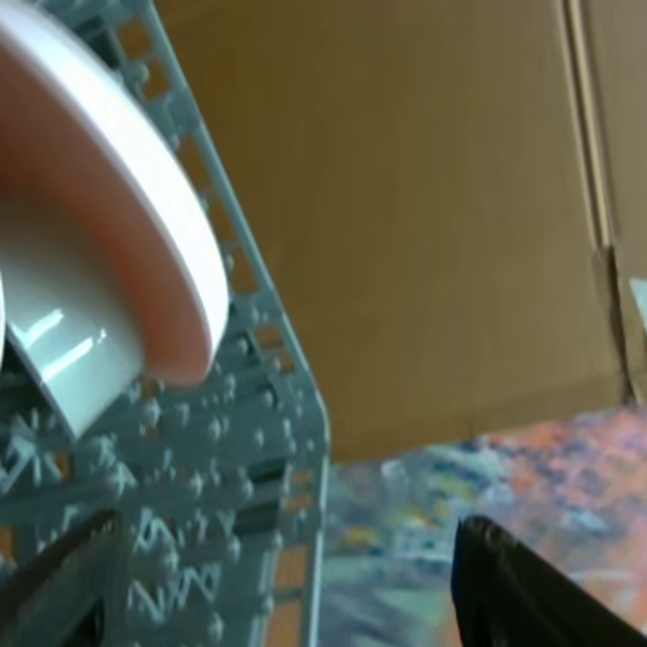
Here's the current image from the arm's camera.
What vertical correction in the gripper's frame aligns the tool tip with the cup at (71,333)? down: 28mm
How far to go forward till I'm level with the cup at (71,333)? 130mm
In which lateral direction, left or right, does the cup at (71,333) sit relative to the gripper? left
